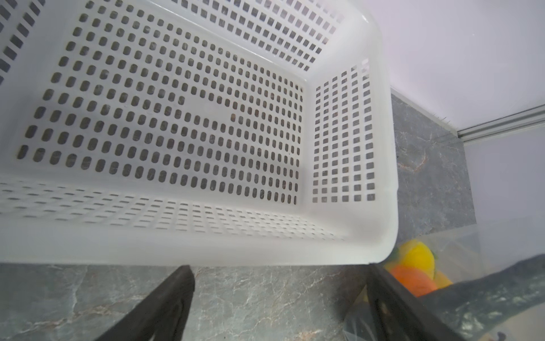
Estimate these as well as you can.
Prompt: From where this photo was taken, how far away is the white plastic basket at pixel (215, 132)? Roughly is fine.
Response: Looks like 22 cm.

